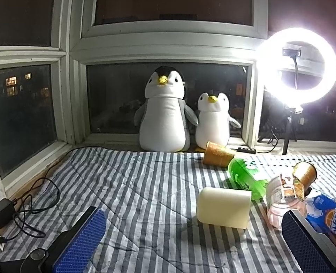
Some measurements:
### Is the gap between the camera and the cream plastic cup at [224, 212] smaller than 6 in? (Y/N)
N.

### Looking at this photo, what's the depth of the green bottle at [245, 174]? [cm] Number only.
47.4

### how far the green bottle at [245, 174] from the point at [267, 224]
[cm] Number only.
13.6

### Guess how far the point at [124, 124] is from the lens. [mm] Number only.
885

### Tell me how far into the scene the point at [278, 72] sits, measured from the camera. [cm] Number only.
67.9

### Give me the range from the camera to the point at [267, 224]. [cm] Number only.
37.2

